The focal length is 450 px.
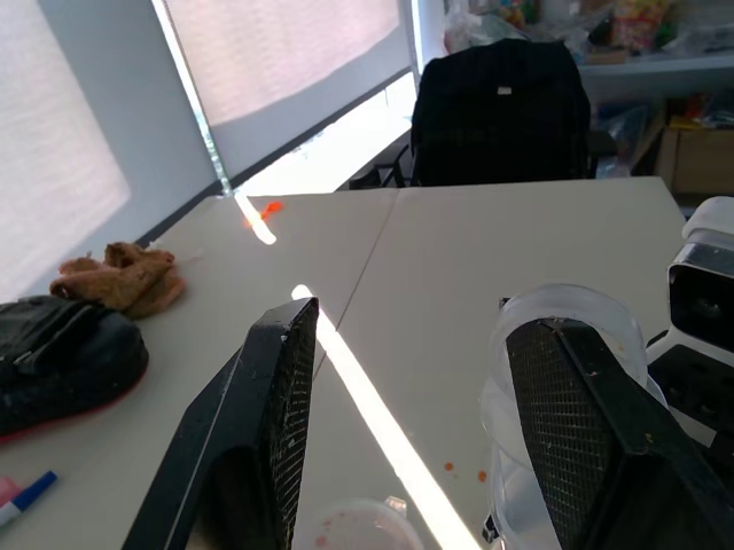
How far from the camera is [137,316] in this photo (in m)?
0.572

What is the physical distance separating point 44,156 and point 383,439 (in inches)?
29.80

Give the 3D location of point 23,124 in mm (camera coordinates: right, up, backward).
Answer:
(-549, 248, -724)

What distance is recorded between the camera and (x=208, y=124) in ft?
3.645

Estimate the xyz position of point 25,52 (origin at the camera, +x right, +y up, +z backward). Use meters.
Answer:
(-0.540, 0.361, -0.719)

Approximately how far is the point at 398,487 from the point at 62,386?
1.067ft

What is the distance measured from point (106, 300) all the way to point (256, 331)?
542mm

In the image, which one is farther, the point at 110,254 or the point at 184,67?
the point at 184,67

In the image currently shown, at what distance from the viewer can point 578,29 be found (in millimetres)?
1447

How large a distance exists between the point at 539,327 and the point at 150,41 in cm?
109.4

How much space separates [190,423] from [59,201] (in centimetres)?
89.6

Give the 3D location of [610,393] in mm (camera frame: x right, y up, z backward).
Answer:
(36, -17, -66)

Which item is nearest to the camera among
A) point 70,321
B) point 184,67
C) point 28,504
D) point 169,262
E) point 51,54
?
point 28,504

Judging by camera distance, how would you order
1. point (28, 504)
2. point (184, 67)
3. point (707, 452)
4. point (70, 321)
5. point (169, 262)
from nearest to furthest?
1. point (707, 452)
2. point (28, 504)
3. point (70, 321)
4. point (169, 262)
5. point (184, 67)

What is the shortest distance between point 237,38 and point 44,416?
39.80 inches

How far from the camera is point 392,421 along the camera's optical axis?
382 mm

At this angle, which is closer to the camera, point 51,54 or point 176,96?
point 51,54

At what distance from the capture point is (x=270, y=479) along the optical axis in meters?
0.063

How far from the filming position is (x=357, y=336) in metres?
0.481

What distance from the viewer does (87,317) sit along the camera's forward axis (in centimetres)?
46.8

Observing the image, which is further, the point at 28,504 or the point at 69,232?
the point at 69,232

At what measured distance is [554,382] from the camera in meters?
0.079

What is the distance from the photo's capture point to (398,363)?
436 millimetres
